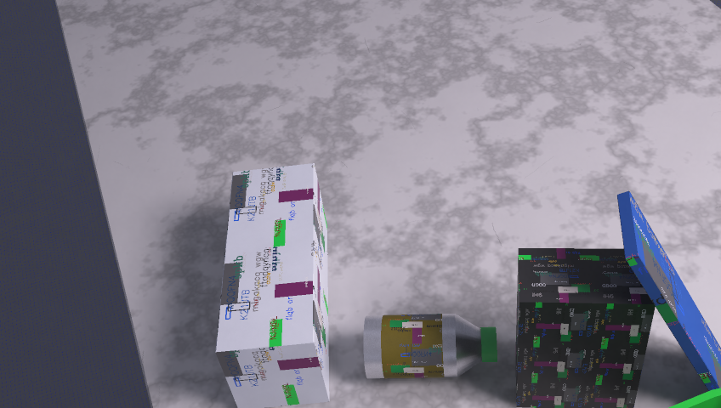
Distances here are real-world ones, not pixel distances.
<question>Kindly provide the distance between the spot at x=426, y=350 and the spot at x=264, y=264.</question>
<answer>approximately 158mm</answer>
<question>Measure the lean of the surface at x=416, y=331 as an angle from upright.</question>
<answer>approximately 81°</answer>
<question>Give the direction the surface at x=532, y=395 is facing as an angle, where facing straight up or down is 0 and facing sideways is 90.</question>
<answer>approximately 90°</answer>
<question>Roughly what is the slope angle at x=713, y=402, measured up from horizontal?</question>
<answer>approximately 89°</answer>
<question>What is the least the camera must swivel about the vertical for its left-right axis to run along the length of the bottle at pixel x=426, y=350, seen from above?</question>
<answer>approximately 3°</answer>
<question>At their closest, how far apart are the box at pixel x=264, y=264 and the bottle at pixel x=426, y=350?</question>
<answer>approximately 35mm</answer>
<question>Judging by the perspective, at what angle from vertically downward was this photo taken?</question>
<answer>approximately 44°</answer>
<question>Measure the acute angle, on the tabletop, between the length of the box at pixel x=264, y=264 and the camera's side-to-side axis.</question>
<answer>approximately 88°</answer>
